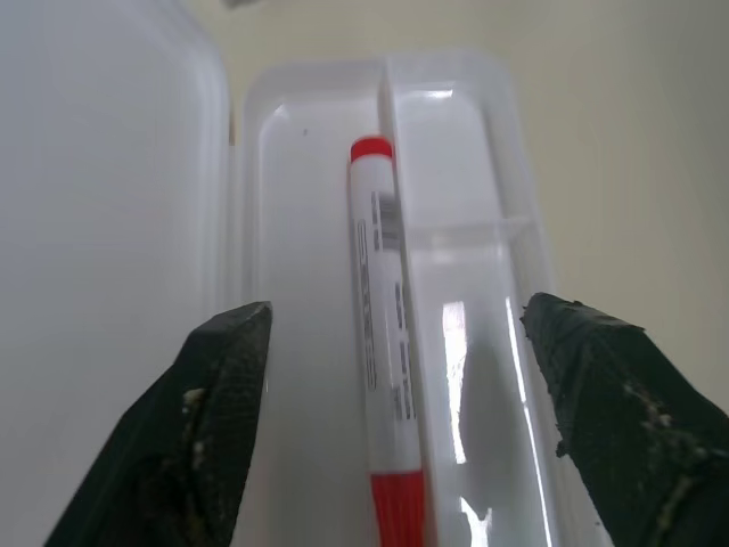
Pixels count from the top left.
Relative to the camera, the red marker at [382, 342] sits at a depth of 123 mm.
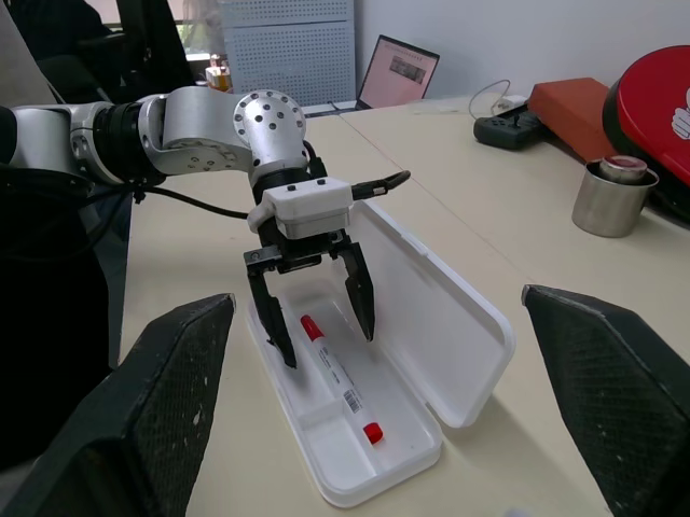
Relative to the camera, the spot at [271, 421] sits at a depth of 298 mm.
